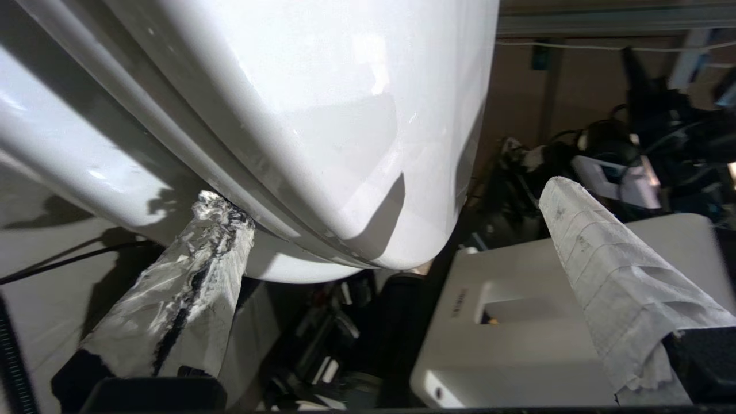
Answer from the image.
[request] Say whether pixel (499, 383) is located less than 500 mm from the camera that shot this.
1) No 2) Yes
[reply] 2
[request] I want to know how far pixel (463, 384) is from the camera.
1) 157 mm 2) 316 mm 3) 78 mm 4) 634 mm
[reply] 2
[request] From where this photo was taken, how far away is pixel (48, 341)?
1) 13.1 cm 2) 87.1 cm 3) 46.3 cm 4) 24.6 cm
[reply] 3
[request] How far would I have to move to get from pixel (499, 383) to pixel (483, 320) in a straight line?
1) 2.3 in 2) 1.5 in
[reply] 1
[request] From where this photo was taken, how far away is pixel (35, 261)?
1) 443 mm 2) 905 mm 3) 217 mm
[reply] 1
